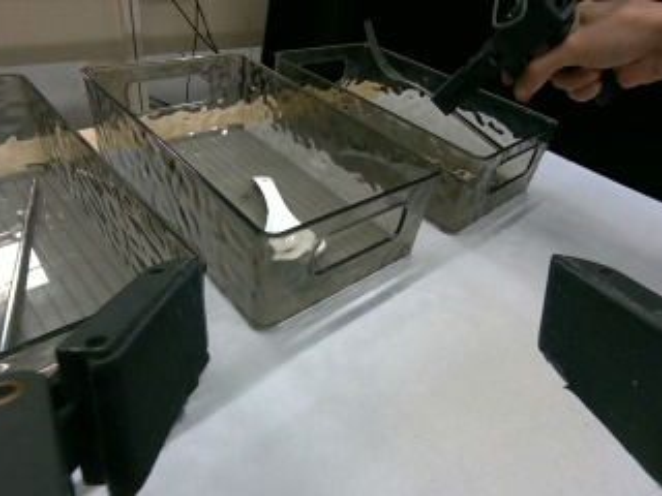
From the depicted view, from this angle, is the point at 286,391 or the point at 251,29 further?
the point at 251,29

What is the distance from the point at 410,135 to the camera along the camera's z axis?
37.8cm

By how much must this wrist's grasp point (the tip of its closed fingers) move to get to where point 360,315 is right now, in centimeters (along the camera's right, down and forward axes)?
(0.8, 3.7, 18.6)

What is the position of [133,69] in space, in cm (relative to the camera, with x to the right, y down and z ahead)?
(-16.9, -15.3, 38.5)

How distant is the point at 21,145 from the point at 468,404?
1.250ft

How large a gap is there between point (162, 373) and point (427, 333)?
0.240 metres

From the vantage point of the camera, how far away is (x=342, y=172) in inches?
15.45

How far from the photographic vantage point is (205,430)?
22.3 cm

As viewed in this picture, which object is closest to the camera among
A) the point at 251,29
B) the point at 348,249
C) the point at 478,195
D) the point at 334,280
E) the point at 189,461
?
the point at 189,461

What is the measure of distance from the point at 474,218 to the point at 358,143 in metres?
0.126

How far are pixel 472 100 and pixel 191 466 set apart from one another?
1.445 ft

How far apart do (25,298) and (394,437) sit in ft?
0.744

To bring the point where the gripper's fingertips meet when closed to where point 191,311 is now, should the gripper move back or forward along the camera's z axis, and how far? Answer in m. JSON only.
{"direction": "back", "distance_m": 0.024}

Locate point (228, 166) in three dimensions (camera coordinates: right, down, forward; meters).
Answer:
(-0.095, -0.076, 0.421)

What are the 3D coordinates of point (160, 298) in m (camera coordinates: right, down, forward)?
(-0.029, 0.009, 0.078)

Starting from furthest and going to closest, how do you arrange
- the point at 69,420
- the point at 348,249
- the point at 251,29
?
the point at 251,29
the point at 348,249
the point at 69,420

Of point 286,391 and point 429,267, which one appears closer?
point 286,391

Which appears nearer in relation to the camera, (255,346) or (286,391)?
(286,391)

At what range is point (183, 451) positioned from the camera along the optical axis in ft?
0.701

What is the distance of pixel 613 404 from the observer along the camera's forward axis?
0.251 ft

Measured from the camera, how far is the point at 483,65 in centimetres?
37.6

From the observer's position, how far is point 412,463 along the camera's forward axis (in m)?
0.224

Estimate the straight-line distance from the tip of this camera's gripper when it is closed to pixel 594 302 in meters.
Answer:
0.049

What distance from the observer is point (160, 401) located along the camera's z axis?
0.075 m

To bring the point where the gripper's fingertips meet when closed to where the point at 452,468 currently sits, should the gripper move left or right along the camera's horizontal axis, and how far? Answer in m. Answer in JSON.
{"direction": "right", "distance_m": 0.050}

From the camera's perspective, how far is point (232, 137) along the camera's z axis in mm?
467

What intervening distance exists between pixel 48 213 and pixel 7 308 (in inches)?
3.72
